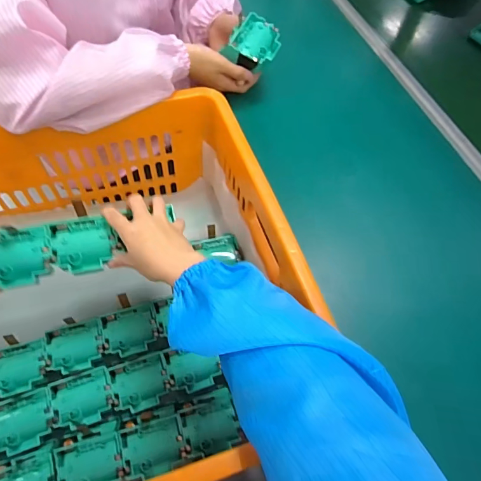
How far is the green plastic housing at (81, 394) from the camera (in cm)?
49.1
